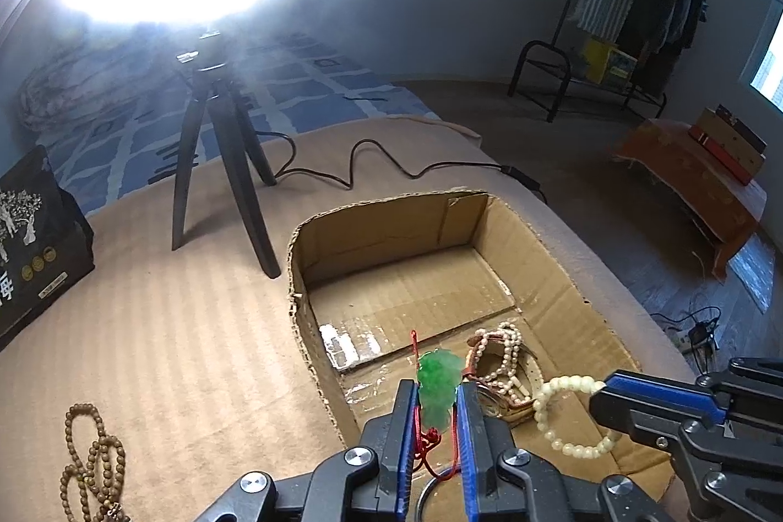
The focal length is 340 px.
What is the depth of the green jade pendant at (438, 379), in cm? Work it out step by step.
Real size ≈ 2.9 cm
Opposite edges: (431, 426), (443, 348)
Apparent size = √((443 − 431)² + (426 − 348)²) = 79 px
Distance = focal length × real size ÷ apparent size = 340 × 2.9 ÷ 79 = 12.5 cm
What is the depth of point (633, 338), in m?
0.29
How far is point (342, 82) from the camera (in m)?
0.57
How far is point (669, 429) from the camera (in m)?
0.10
